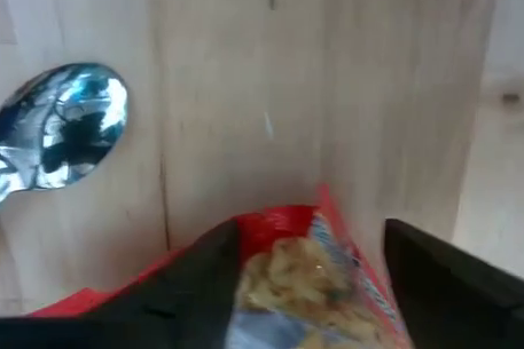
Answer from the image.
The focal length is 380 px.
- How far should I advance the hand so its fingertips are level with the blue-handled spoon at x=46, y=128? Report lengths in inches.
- ~0.3 inches
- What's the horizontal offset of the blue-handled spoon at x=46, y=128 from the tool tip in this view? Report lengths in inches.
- Left: 3.1 inches
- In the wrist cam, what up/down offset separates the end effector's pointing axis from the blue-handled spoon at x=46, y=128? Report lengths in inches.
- Up: 1.3 inches
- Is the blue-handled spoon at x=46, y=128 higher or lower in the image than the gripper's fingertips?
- Higher
